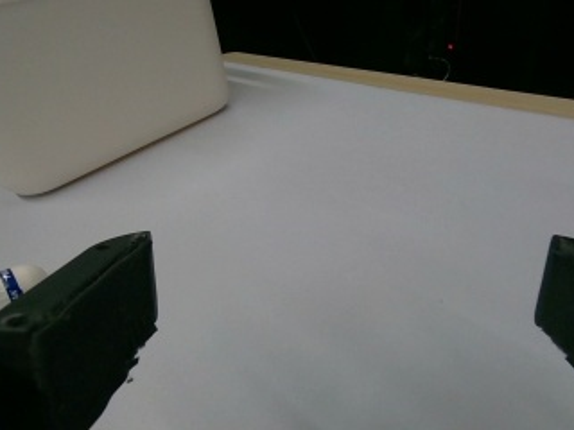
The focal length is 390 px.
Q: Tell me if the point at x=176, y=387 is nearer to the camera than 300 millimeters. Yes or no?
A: yes
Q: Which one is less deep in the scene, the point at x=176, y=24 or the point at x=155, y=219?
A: The closer one is the point at x=155, y=219.
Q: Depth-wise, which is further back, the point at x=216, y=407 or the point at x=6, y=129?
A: It's the point at x=6, y=129.
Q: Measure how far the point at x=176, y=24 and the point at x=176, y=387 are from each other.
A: Just about 324 millimeters.
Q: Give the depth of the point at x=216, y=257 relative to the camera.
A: Approximately 251 millimeters.
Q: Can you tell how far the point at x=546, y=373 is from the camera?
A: The camera is 154 millimeters from the point at x=546, y=373.
